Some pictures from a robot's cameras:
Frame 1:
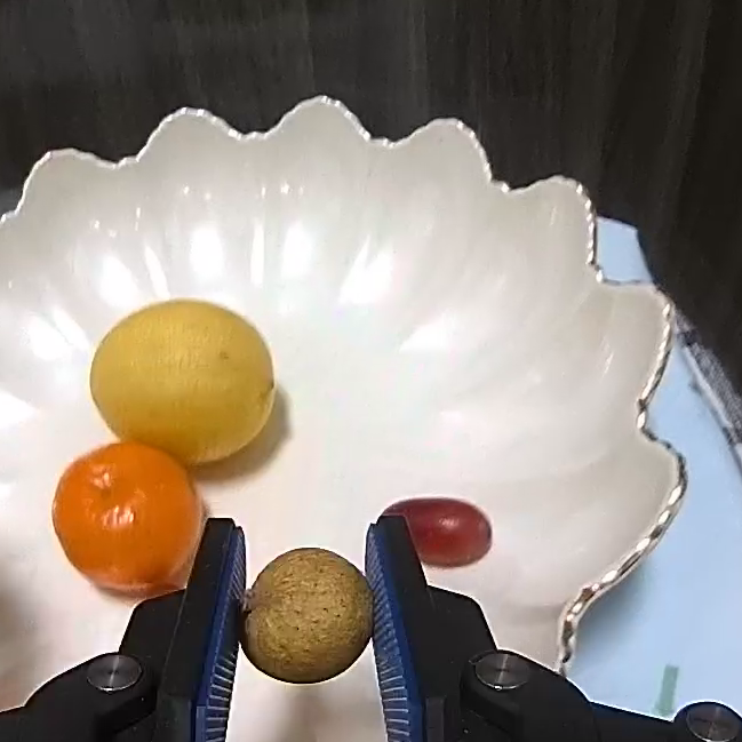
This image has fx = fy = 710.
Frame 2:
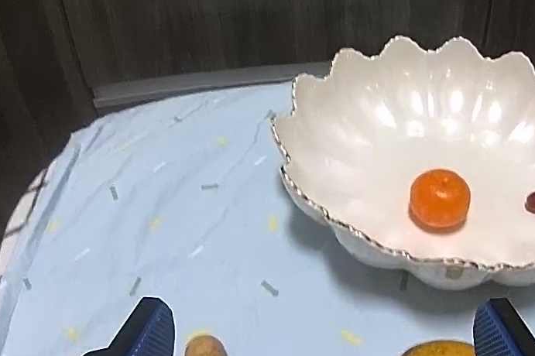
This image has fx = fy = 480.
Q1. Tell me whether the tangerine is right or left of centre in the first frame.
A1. left

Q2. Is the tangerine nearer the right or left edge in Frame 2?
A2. right

